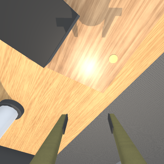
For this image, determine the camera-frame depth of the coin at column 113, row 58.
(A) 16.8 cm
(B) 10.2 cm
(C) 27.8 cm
C
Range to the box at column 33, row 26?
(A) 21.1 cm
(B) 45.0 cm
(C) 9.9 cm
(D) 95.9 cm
A
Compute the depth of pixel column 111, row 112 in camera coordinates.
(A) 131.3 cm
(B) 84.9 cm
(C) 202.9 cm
A
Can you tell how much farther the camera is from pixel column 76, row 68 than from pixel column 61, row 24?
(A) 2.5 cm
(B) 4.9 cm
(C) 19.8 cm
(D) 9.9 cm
D
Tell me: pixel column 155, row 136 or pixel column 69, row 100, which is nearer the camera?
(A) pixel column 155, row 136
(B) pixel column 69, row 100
B
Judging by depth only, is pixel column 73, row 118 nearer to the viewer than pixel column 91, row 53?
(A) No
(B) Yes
A
